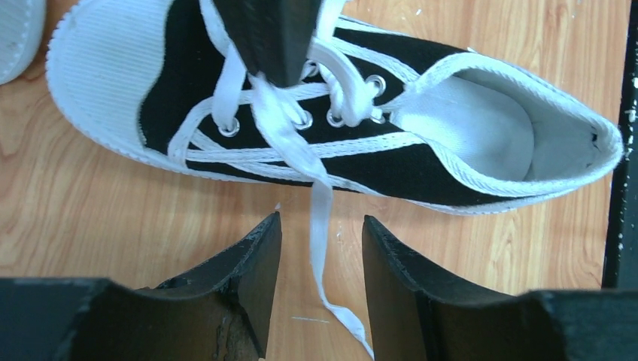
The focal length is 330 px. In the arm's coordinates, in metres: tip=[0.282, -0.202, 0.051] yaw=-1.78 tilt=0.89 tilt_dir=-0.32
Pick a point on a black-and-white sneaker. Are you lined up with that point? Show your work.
Black-and-white sneaker: pixel (415, 120)
Spot straight below the gripper: (312, 213)
Error right in the image ≈ 0.049 m
Error up in the image ≈ 0.050 m
Image right, in the arm's axes = (cos(yaw), sin(yaw)) = (cos(-1.78), sin(-1.78)) = (-0.208, -0.978)
Image up, in the arm's axes = (-sin(yaw), cos(yaw)) = (0.978, -0.208)
Move = error right × image right + error up × image up = 0.049 × (-0.208, -0.978) + 0.050 × (0.978, -0.208) = (0.039, -0.058) m
New position = tip + move = (0.282, -0.202) + (0.039, -0.058) = (0.321, -0.260) m
Length of the move = √(0.039² + (-0.058)²) = 0.070 m
Lined up (within 0.02 m)? 0.070 ≥ 0.02, so no
